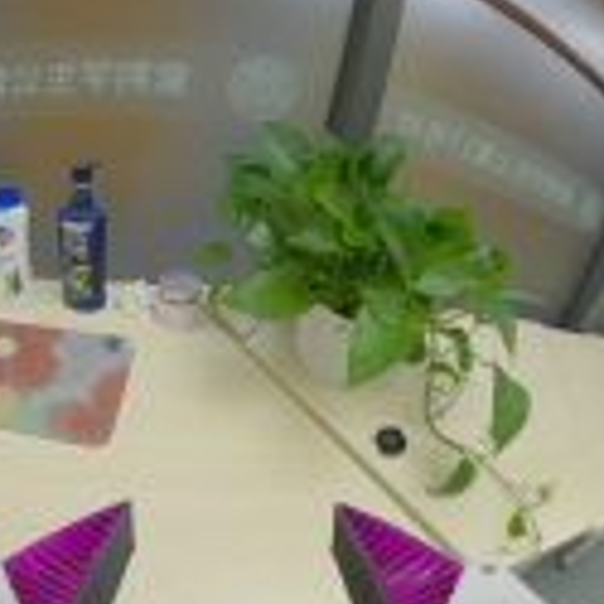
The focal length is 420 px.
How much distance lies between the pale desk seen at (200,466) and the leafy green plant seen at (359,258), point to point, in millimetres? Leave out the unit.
307
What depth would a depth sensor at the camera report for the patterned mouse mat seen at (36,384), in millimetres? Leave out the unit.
470
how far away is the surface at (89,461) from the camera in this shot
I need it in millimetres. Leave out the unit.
407
